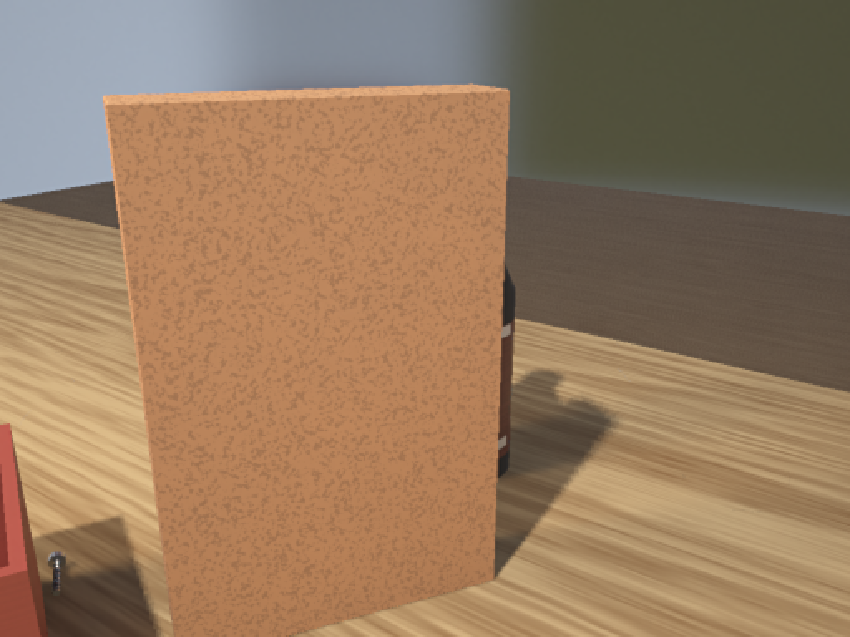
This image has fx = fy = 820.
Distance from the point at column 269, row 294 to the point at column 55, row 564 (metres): 0.225 m
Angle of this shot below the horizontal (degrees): 20°
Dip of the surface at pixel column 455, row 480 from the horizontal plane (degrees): 90°
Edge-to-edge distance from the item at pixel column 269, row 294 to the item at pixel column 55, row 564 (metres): 0.063 m
